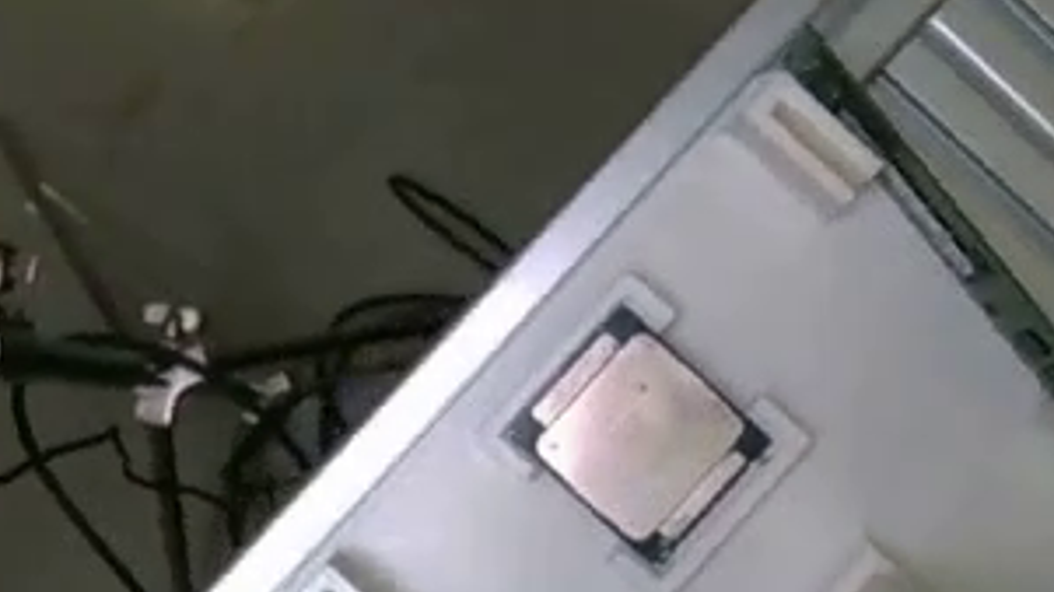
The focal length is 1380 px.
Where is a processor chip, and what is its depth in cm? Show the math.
Location: (621, 425)
Edge pixels: (565, 369), (715, 507)
Size in the image = sqrt((715 - 565)**2 + (507 - 369)**2) = 204 px
True size ~ 5.1 cm
Distance from the camera = focal length * true size / size in the image = 1380 * 5.1 / 204 = 34.5 cm
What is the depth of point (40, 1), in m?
1.23
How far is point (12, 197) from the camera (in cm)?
121.9
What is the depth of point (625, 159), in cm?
37.0
